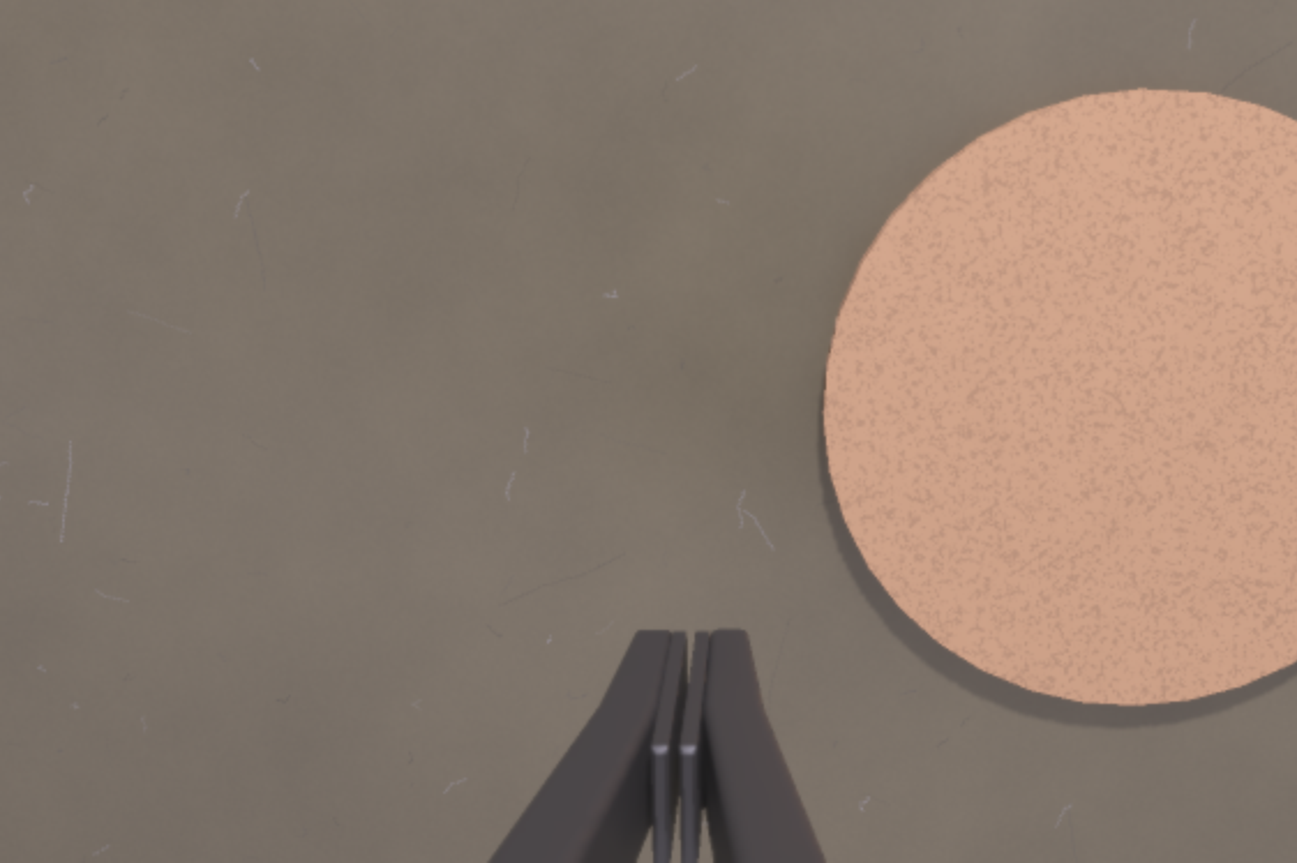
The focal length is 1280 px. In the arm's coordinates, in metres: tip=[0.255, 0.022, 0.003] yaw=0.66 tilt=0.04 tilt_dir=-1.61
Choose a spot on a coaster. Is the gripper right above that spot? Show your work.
Coaster: at (1143, 395)
Going straight down, the gripper lands at: (716, 538)
Offset right in the image ≈ 0.062 m
Offset up in the image ≈ 0.024 m
Image right, in the arm's axes = (cos(yaw), sin(yaw)) = (cos(0.66), sin(0.66)) = (0.790, 0.613)
Image up, in the arm's axes = (-sin(yaw), cos(yaw)) = (-0.613, 0.790)
Move = offset right · image right + offset up · image up = 0.062 · (0.790, 0.613) + 0.024 · (-0.613, 0.790) = (0.034, 0.057) m
Goal = tip + move = (0.255, 0.022) + (0.034, 0.057) = (0.289, 0.079) m
Length of the move = √(0.034² + 0.057²) = 0.066 m
Lined up (within 0.02 m)? 0.066 ≥ 0.02, so no
